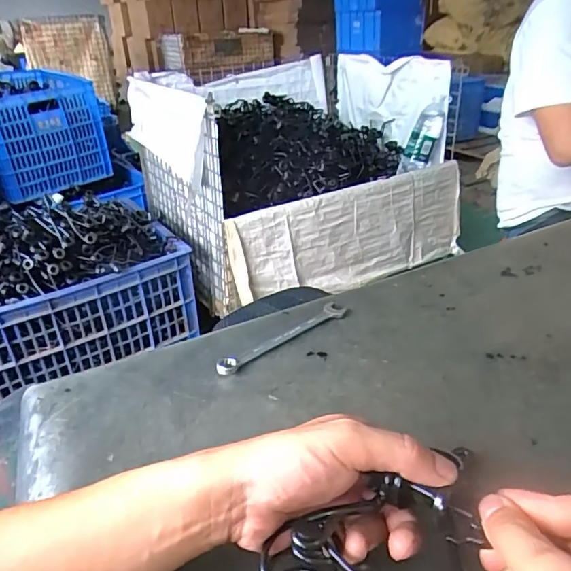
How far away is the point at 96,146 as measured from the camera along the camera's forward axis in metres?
2.026

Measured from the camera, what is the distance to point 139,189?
2.000 meters

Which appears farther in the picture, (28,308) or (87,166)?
(87,166)

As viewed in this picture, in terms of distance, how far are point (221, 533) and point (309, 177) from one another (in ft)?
4.675

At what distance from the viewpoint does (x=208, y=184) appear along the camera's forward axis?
4.852 ft

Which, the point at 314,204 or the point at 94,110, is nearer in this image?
the point at 314,204

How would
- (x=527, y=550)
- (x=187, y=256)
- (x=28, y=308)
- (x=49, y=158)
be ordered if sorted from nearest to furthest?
(x=527, y=550)
(x=28, y=308)
(x=187, y=256)
(x=49, y=158)

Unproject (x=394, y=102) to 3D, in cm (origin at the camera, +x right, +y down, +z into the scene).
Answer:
(42.4, -70.9, 190.7)

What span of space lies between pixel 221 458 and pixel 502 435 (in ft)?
0.793

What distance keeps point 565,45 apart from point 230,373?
2.998ft

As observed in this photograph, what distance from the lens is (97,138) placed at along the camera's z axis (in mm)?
2029

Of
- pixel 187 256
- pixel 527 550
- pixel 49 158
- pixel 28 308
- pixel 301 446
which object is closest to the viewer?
pixel 527 550

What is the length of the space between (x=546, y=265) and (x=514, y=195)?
0.578m

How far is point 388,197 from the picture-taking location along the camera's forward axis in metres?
1.665

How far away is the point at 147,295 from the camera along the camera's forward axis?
1.415 metres

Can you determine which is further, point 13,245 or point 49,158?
point 49,158

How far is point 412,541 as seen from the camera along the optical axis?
10.76 inches

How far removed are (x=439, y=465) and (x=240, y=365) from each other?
24.6 cm

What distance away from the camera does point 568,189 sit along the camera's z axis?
3.432 ft

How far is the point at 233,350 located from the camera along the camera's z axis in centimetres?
49.3

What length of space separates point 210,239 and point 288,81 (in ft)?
3.173

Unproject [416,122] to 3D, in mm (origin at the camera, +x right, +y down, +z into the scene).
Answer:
(493, -616, 1848)

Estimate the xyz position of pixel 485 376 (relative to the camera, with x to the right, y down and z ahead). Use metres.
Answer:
(0.186, 0.085, 0.457)
